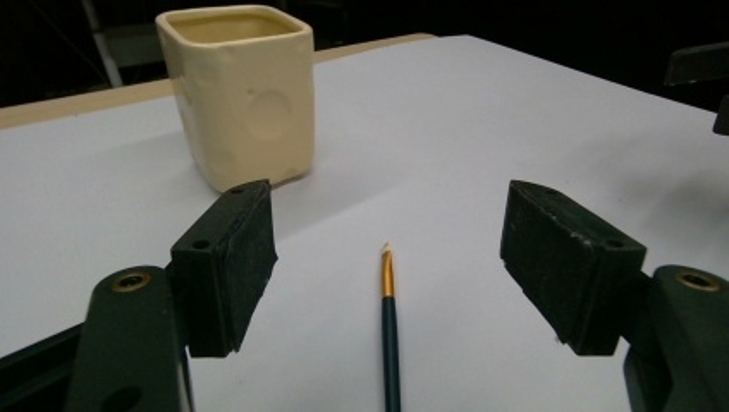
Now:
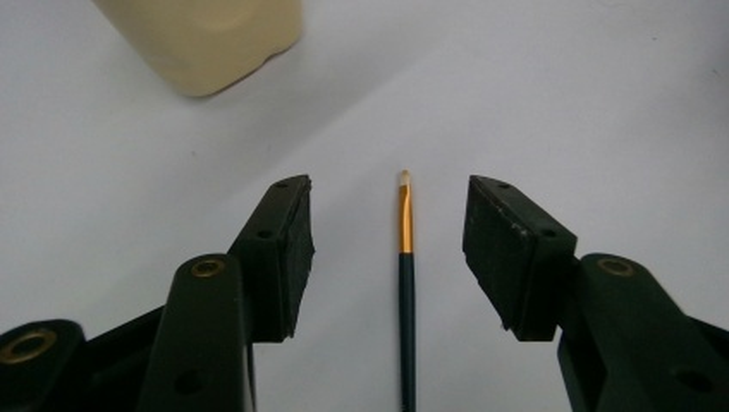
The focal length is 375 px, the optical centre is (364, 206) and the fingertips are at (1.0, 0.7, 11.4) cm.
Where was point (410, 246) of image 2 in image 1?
[391, 291]
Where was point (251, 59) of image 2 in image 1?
[275, 171]
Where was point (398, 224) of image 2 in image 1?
[380, 279]
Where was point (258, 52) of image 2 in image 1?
[281, 167]
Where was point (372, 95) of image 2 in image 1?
[360, 203]
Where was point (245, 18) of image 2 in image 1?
[277, 135]
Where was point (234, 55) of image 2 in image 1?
[264, 163]
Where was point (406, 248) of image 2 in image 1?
[387, 292]
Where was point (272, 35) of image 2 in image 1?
[293, 157]
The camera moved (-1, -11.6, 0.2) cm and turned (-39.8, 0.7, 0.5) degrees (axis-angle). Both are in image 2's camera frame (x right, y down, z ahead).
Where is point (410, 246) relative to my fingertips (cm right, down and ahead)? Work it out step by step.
Same point in image 1: (391, 291)
Lens distortion: small
Corrected for the turn = (391, 291) rotated by (39.8, -0.7, -0.5) degrees = (388, 14)
Shift in y = 14 - 246 = -232 px
Pixels from centre = 14 - 206 = -192 px
Depth = (focal length · move down - pixels from centre · move ahead) / shift = (375 · (-11.6) - (-192) · 0.2) / (-232) = (-4350 - (-38.4)) / (-232) = -4311.6 / (-232) = 18.6 cm
Right of the camera = (x - centre x) · depth / focal length = (410 - 364) · 18.6 / 375 = 2.3 cm
Down from the camera = (y - centre y) · depth / focal length = (246 - 206) · 18.6 / 375 = 2.0 cm
From the fingertips = (right, down, depth) - fingertips = (2.3, 2.0, 18.6) - (1.0, 0.7, 11.4) = (1.3, 1.3, 7.2) cm
Would closing now pinch that exact spot? no
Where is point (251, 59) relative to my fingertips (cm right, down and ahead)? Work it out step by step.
Same point in image 1: (275, 171)
Lens distortion: small
Corrected for the turn = (275, 171) rotated by (39.8, -0.7, -0.5) degrees = (230, -170)
Shift in y = -170 - 59 = -229 px
Pixels from centre = -170 - 206 = -376 px
Depth = (focal length · move down - pixels from centre · move ahead) / shift = (375 · (-11.6) - (-376) · 0.2) / (-229) = (-4350 - (-75.2)) / (-229) = -4274.8 / (-229) = 18.7 cm
Right of the camera = (x - centre x) · depth / focal length = (251 - 364) · 18.7 / 375 = -5.6 cm
Down from the camera = (y - centre y) · depth / focal length = (59 - 206) · 18.7 / 375 = -7.3 cm
From the fingertips = (right, down, depth) - fingertips = (-5.6, -7.3, 18.7) - (1.0, 0.7, 11.4) = (-6.6, -8.0, 7.3) cm
Would closing now pinch that exact spot? no
